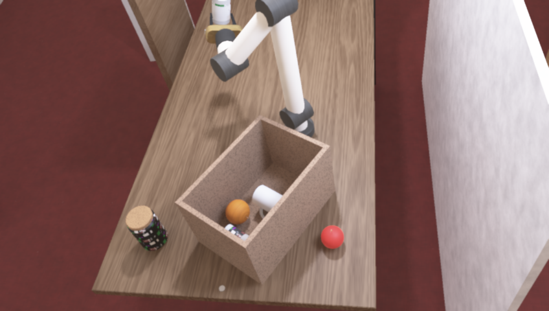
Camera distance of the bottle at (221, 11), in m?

about 1.54 metres

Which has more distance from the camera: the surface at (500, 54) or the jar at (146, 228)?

the jar at (146, 228)

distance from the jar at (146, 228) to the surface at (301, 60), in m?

about 0.96 metres

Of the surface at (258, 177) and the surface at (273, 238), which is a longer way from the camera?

the surface at (258, 177)

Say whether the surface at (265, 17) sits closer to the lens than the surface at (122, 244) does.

yes

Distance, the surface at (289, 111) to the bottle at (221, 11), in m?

about 0.41 metres

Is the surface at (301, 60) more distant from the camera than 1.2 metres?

yes

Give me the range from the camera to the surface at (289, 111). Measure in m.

about 1.53 metres

